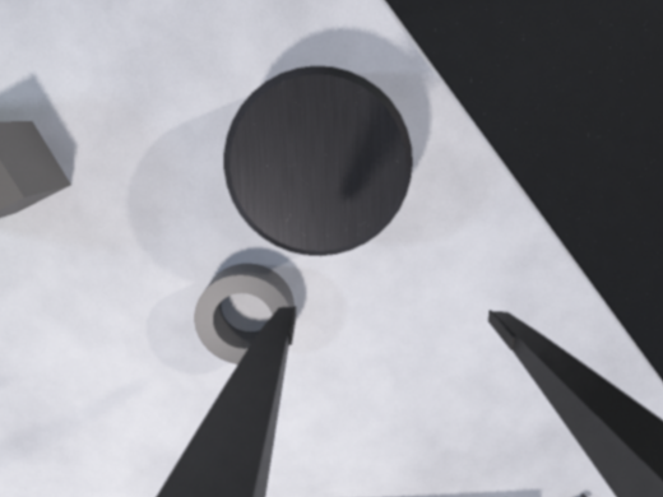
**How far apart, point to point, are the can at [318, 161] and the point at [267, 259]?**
Approximately 73mm.

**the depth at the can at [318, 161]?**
Estimated at 182mm.

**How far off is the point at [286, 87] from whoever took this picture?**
The depth is 173mm.

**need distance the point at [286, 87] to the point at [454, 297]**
Best guess: 146mm.

